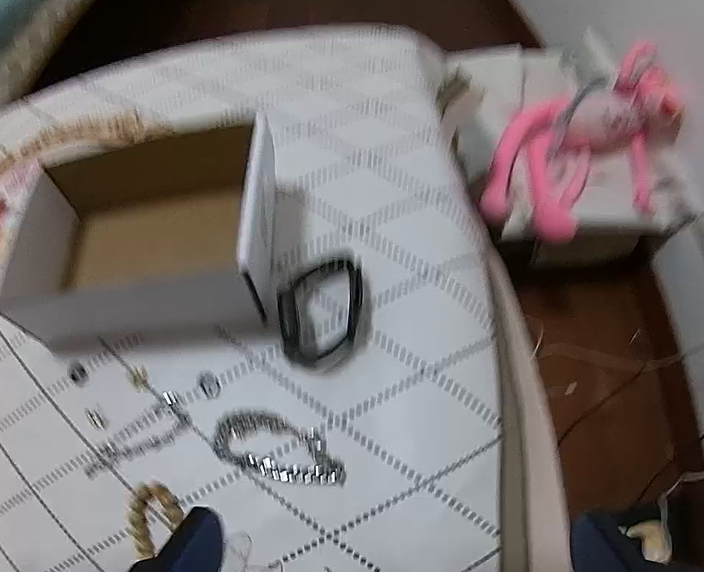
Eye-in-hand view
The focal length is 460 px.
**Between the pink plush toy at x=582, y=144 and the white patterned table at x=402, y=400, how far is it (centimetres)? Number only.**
64.8

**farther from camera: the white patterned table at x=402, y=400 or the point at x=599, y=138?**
point at x=599, y=138

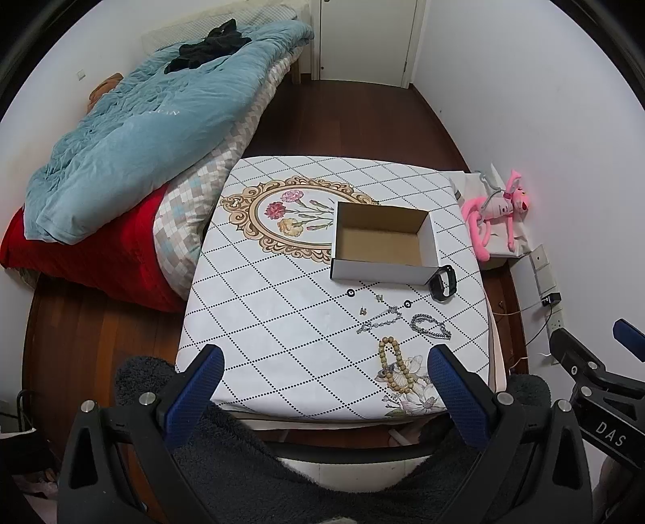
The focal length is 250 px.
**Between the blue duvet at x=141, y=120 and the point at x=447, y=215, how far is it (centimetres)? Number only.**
78.0

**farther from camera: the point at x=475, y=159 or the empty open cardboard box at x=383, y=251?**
point at x=475, y=159

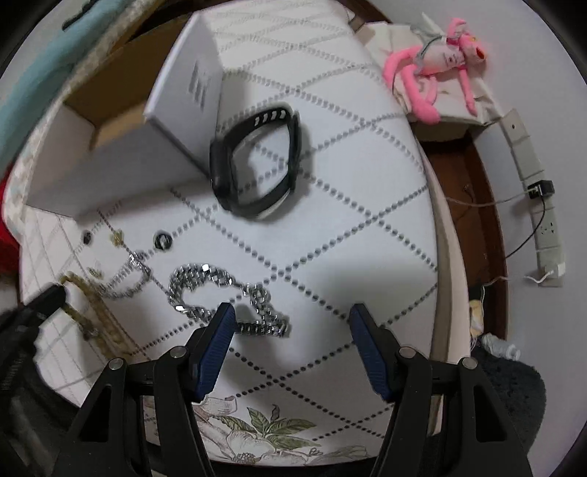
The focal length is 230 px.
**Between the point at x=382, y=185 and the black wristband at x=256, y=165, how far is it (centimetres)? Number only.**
8.1

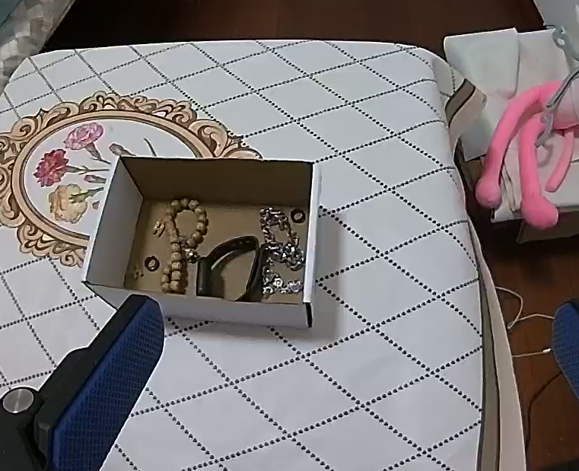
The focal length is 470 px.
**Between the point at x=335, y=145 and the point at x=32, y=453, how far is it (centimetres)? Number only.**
43.2

